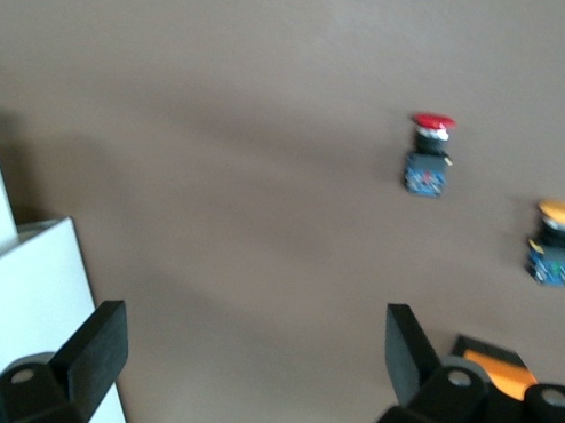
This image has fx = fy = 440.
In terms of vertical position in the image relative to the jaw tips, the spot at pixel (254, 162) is further up.
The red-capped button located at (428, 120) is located 31.4 centimeters from the end effector's fingertips.
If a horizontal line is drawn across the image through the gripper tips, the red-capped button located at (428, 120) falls above it.
